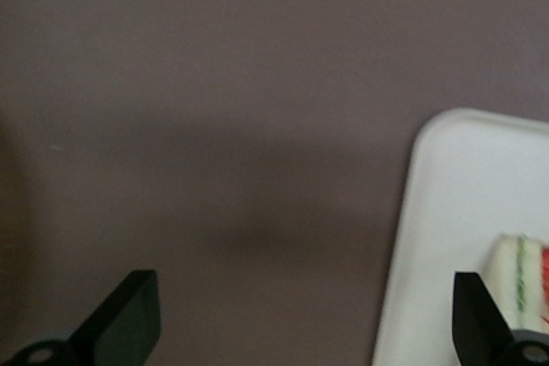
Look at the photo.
how much do we shift the wrist sideways to center the fingers on the sandwich at (538, 281) right 0.135m
Where along the depth axis is the sandwich at (538, 281), counting from the camera? roughly 0.318m
